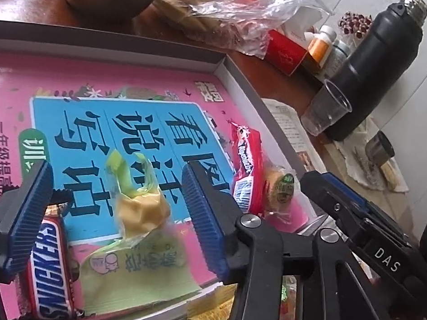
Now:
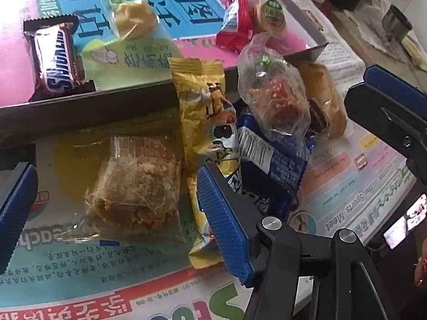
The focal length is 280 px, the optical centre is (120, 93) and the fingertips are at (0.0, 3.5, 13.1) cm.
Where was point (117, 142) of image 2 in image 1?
out of view
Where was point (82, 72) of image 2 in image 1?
[81, 297]
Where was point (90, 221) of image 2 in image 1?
out of view
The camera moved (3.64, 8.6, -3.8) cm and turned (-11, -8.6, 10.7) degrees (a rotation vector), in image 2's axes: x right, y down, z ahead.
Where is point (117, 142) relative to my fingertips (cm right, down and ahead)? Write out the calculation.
Match in image 1: out of view, so can't triangulate
Depth by eye ≈ 13.7 cm
Right of the camera = (x - centre x) · depth / focal length = (117 - 120) · 13.7 / 280 = -0.1 cm
Down from the camera = (y - centre y) · depth / focal length = (142 - 93) · 13.7 / 280 = 2.4 cm
From the fingertips = (right, down, depth) - fingertips = (-0.1, 2.4, 13.7) - (0.0, 3.5, 13.1) = (-0.1, -1.1, 0.6) cm
Would closing now pinch that exact spot? maybe
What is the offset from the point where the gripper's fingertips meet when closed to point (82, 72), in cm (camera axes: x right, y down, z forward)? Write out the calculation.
Match in image 1: (81, 297)
Lens distortion: too large to triangulate
Depth by eye ≈ 16.1 cm
Right of the camera = (x - centre x) · depth / focal length = (82 - 120) · 16.1 / 280 = -2.2 cm
Down from the camera = (y - centre y) · depth / focal length = (72 - 93) · 16.1 / 280 = -1.2 cm
From the fingertips = (right, down, depth) - fingertips = (-2.2, -1.2, 16.1) - (0.0, 3.5, 13.1) = (-2.2, -4.7, 3.0) cm
Would closing now pinch that exact spot? no
